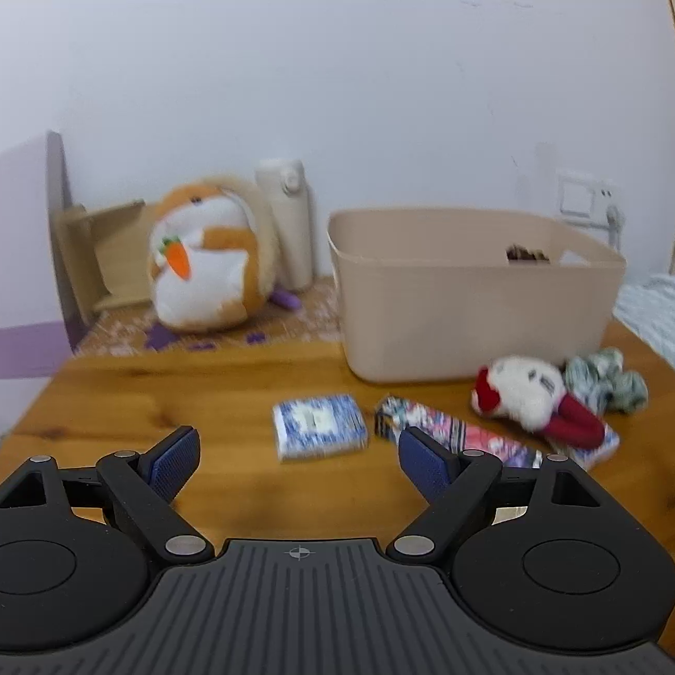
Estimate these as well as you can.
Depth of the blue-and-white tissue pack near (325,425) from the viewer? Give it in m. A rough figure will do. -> 0.28m
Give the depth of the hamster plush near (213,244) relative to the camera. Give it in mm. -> 386mm
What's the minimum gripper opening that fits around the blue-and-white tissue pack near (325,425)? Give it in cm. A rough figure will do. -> 6cm
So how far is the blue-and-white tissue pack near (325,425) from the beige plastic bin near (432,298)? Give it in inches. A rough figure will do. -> 5in
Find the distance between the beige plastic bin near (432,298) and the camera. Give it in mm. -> 277mm
